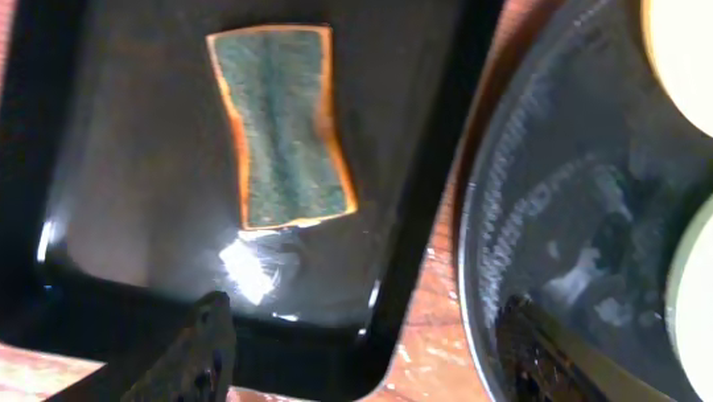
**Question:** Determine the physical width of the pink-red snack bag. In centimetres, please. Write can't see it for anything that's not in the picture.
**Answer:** can't see it

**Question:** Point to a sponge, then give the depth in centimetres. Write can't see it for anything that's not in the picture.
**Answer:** x=281, y=124, 19.0 cm

